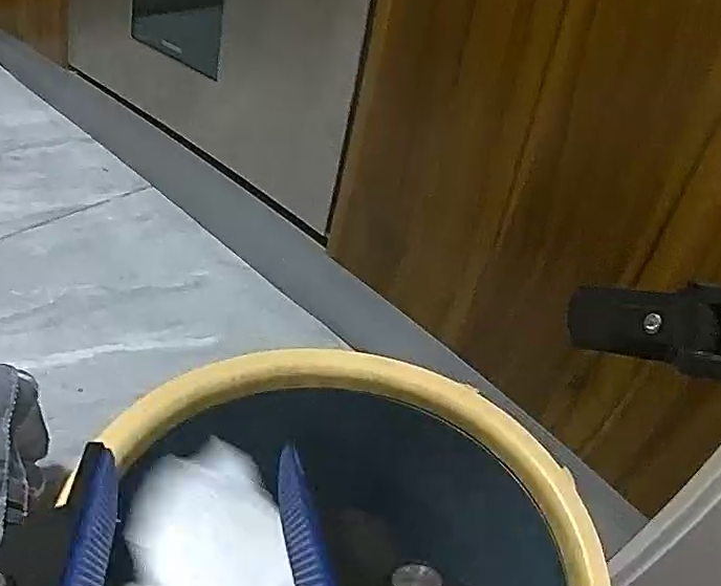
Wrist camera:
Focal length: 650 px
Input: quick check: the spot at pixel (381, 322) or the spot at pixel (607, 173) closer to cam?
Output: the spot at pixel (607, 173)
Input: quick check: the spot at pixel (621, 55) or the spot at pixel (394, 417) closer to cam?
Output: the spot at pixel (394, 417)
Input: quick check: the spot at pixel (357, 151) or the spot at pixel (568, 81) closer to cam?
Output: the spot at pixel (568, 81)
